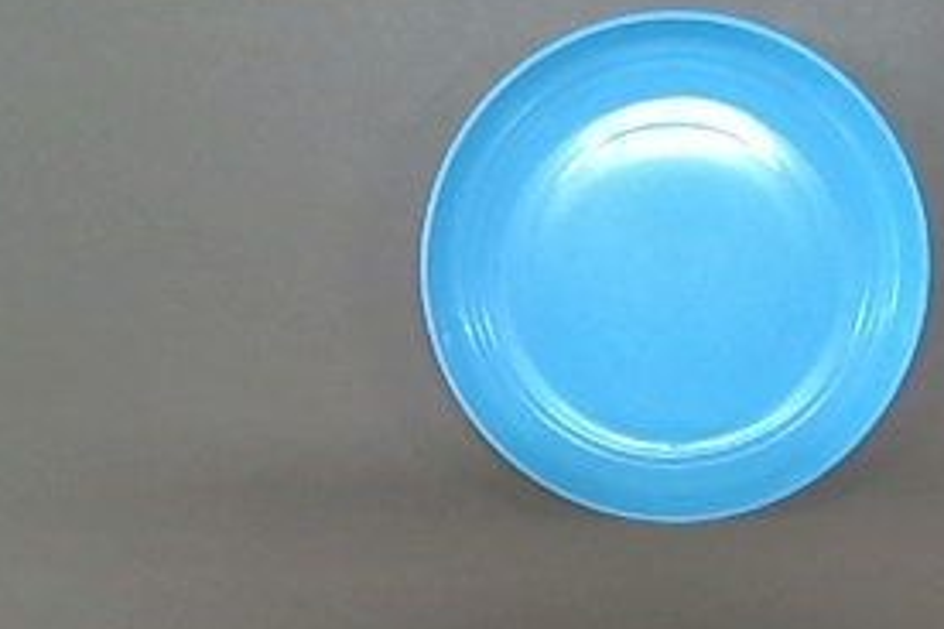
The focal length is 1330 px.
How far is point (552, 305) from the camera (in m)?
0.533
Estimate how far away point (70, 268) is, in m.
0.534
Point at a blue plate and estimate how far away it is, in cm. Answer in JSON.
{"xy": [675, 268], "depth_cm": 53.2}
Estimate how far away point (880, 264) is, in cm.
52.7
